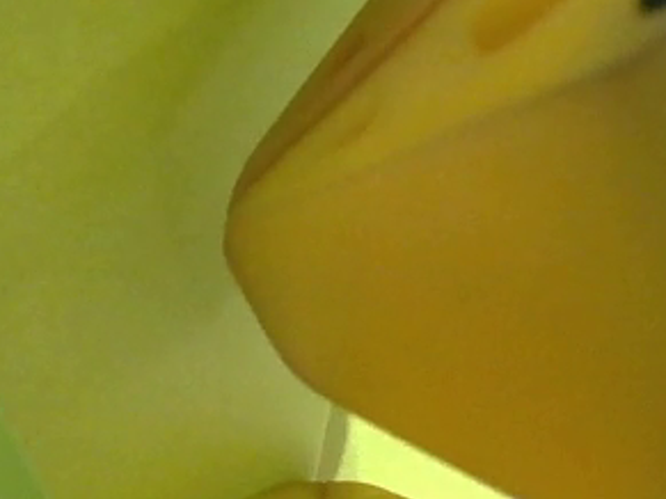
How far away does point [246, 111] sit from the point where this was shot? 8.9 cm
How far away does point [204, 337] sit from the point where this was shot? 8.7 cm
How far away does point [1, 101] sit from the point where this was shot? 7.5 cm
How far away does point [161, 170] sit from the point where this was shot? 8.4 cm
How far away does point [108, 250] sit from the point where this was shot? 8.1 cm
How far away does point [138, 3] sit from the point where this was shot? 8.1 cm
